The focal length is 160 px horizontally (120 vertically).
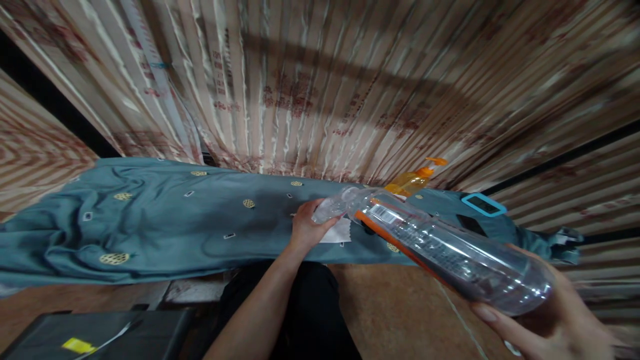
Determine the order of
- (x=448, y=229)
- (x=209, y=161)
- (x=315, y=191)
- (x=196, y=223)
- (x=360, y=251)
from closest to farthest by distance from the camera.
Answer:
(x=448, y=229), (x=196, y=223), (x=360, y=251), (x=315, y=191), (x=209, y=161)

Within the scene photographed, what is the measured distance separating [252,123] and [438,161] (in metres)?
0.81

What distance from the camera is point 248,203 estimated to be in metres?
0.46

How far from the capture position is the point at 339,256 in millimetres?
403

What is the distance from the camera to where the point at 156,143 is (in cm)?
92.2

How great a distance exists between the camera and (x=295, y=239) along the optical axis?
0.949 ft

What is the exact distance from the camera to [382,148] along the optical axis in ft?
2.96

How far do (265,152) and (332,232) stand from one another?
28.76 inches

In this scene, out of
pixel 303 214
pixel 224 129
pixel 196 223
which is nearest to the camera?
pixel 303 214

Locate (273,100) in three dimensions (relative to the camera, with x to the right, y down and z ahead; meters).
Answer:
(-0.183, -0.496, 0.713)

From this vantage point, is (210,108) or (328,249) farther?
(210,108)

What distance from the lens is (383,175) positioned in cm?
110.4

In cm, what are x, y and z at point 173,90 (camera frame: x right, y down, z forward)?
(-56.9, -49.8, 64.6)

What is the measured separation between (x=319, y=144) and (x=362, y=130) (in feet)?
0.87

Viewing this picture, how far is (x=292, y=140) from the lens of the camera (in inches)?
35.02

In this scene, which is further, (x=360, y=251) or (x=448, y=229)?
(x=360, y=251)

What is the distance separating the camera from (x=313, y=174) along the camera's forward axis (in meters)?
1.02

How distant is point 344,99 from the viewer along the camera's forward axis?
0.74 metres

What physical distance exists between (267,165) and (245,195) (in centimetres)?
55.0

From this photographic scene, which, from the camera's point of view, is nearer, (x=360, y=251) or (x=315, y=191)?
(x=360, y=251)

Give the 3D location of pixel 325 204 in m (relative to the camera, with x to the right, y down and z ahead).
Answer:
(0.024, 0.060, 0.363)

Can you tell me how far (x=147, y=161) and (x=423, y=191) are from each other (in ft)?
3.46

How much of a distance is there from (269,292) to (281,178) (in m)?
0.41
